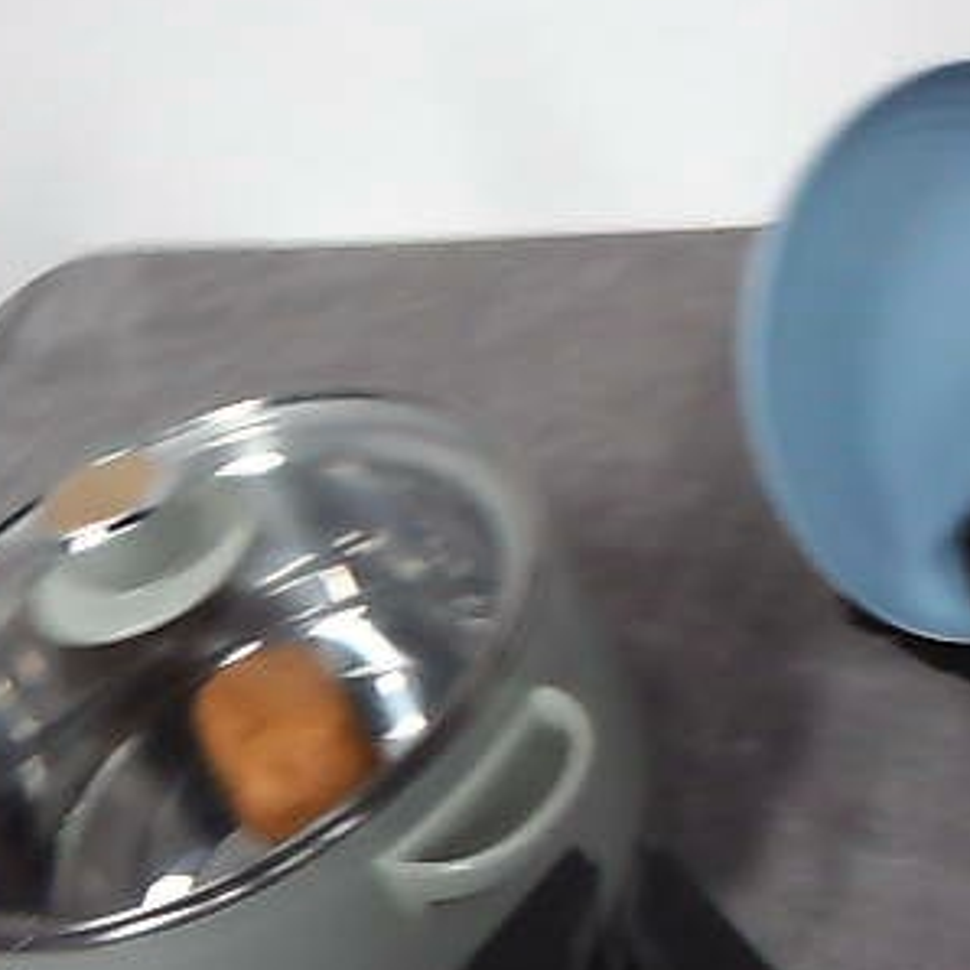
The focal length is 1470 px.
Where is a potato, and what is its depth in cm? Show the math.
Location: (278, 730)
Endpoints: (217, 775), (352, 696)
Apparent size = sqrt((352 - 217)^2 + (775 - 696)^2) = 156 px
Physical size: about 5.0 cm
Distance from the camera = focal length * physical size / apparent size = 1470 * 5.0 / 156 = 47.1 cm
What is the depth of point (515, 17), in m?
0.82
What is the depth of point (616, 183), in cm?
86.9
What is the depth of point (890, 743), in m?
0.53
